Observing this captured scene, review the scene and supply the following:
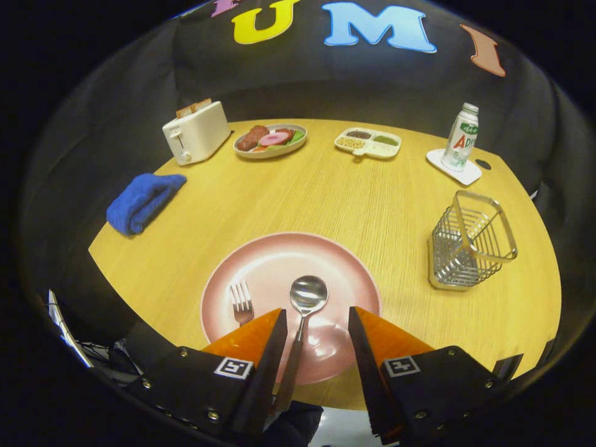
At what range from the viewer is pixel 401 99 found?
464 millimetres

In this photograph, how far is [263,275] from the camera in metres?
0.222

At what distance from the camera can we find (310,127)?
58.0 centimetres

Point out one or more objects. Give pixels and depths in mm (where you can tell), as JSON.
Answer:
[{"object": "wire cutlery holder", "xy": [470, 248]}, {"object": "spoon", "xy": [304, 310], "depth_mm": 187}]

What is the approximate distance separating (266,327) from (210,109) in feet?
1.918

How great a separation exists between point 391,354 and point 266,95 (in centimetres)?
83.1

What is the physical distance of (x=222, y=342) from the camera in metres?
0.086

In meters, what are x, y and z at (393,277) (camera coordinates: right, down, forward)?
(0.110, 0.072, 0.210)

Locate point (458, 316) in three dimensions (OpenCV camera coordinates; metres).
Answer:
(0.183, 0.124, 0.156)

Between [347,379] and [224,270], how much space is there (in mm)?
187

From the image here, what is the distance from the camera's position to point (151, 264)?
260mm

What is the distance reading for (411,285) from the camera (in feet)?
0.654

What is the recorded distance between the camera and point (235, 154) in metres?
0.483

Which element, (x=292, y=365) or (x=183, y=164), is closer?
(x=292, y=365)

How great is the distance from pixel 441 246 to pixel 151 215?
0.498 m

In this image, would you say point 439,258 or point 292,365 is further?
point 439,258

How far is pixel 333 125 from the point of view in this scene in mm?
584

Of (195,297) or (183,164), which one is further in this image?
(183,164)
